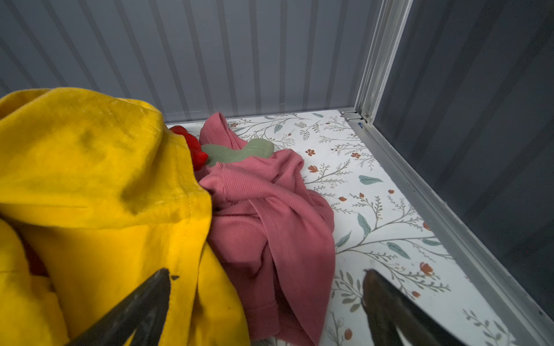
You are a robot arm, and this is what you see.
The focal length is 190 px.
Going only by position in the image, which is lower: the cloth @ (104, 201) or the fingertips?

The fingertips are lower in the image.

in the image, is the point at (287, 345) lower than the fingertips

Yes.

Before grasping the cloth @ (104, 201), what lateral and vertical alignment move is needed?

9.5 centimetres left and 1.9 centimetres up in the tool frame.

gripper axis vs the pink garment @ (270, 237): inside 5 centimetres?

Yes

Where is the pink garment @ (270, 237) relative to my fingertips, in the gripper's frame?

In gripper coordinates, the offset from the fingertips to the pink garment @ (270, 237) is 0.4 centimetres right, 3.2 centimetres down and 5.8 centimetres forward.

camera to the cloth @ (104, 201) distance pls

Depth: 11.6 centimetres.

